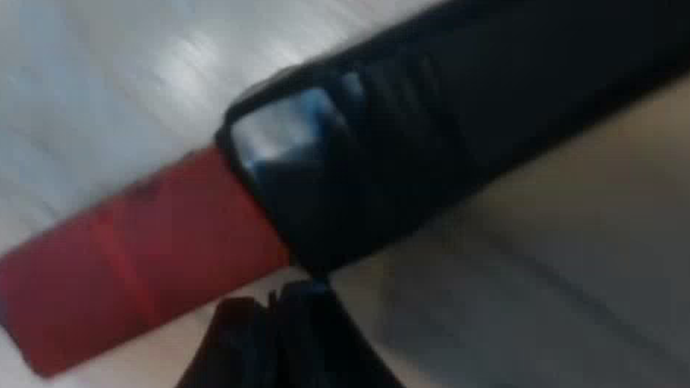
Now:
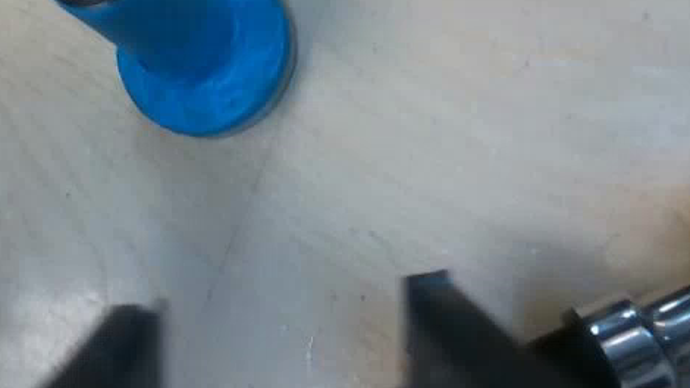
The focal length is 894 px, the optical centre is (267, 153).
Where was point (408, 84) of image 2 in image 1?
out of view
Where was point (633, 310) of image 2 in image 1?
out of view
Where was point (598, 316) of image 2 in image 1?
out of view
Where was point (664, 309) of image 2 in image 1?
out of view
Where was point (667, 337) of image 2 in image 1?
out of view
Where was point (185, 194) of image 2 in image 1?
out of view
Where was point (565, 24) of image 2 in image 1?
out of view
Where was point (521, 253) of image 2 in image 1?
out of view
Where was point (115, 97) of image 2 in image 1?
out of view
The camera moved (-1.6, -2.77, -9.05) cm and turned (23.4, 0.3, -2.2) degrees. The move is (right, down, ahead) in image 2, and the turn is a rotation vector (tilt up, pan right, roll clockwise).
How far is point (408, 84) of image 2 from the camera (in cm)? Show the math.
In image 1: out of view, so can't triangulate
Depth by eye ≈ 23.4 cm
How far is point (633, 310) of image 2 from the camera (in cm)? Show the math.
In image 1: out of view, so can't triangulate
Depth by eye ≈ 18.7 cm
